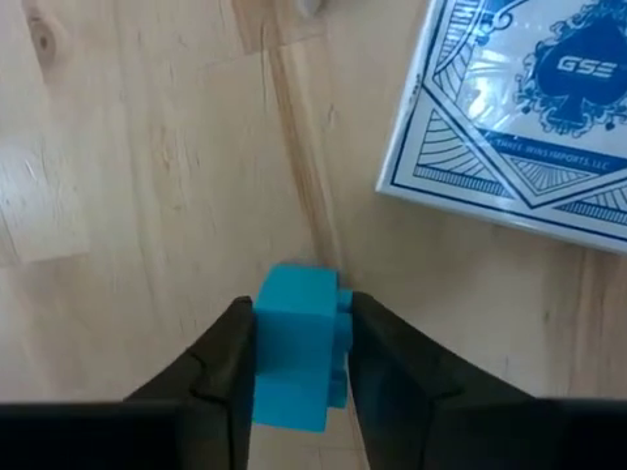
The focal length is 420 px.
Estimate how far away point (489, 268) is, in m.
0.113
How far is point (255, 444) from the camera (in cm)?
14.7
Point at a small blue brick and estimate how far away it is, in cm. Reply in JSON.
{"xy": [301, 307], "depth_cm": 9.8}
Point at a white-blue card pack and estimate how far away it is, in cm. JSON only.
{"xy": [533, 148], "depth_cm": 8.8}
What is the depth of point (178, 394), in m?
0.060
